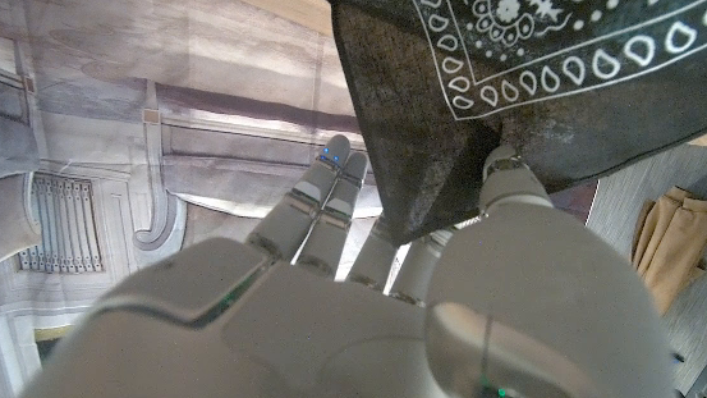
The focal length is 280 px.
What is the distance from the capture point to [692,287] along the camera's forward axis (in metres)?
1.325

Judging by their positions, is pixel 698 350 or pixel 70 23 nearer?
pixel 70 23

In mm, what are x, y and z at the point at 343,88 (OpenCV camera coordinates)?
(-20, -231, 668)

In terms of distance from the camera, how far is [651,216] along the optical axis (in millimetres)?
1430

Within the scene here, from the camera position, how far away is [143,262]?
2.150 feet

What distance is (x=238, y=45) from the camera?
59.1 cm

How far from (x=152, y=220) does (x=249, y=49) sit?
0.385m

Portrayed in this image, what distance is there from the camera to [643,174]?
59.73 inches

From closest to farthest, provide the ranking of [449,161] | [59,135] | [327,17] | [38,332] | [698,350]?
1. [449,161]
2. [327,17]
3. [59,135]
4. [38,332]
5. [698,350]

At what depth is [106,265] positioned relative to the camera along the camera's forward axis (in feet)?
2.102

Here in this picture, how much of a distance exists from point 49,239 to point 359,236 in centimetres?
63.5

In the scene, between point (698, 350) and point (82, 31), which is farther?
point (698, 350)

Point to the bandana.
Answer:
[564,51]

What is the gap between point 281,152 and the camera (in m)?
0.663

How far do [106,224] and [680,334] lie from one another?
2.481 m

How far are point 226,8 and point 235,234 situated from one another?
42.1cm

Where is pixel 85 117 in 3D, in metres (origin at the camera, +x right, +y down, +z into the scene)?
(-0.483, -0.135, 0.569)

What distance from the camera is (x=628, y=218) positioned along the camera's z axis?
156.9 centimetres
